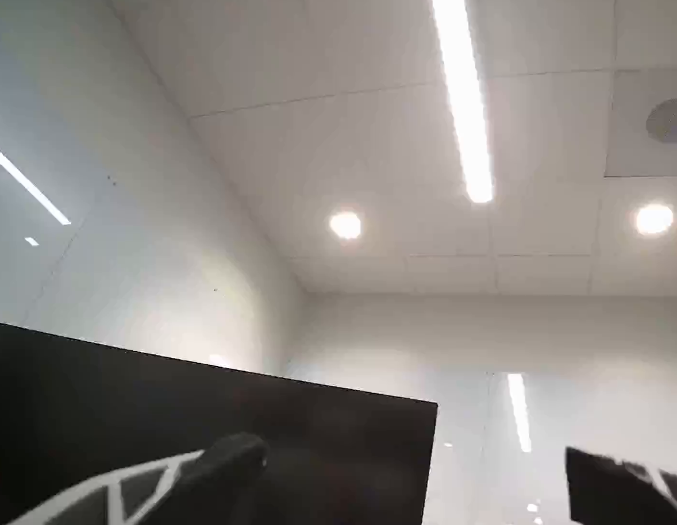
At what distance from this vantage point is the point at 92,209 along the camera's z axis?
7.113 ft

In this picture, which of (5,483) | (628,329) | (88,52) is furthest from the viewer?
(628,329)

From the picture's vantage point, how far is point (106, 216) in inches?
88.14

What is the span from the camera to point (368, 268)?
3.473 metres

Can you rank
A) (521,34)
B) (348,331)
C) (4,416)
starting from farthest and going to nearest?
(348,331)
(521,34)
(4,416)

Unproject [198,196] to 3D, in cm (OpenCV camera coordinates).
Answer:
(-81.4, -39.1, 284.3)

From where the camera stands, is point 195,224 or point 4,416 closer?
point 4,416

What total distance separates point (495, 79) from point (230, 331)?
2.125 m

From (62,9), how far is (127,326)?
1.442 m

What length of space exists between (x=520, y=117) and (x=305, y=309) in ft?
7.818

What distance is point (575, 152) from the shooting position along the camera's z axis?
2160 mm

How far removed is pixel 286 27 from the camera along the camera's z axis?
211.5 cm

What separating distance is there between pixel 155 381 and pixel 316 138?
2159 millimetres

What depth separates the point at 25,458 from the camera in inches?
22.05

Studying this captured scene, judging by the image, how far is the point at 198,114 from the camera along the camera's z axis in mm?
2700

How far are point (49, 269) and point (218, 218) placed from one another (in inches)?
45.89

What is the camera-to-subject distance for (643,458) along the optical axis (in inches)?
86.79

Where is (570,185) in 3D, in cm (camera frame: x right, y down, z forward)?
(119.0, -43.0, 232.3)

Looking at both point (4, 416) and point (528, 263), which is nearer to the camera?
point (4, 416)

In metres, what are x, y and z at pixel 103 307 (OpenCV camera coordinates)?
(-1.084, 0.190, 2.190)

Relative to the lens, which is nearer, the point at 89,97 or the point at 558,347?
the point at 89,97

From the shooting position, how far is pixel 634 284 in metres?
2.755

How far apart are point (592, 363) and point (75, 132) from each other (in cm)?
303.6
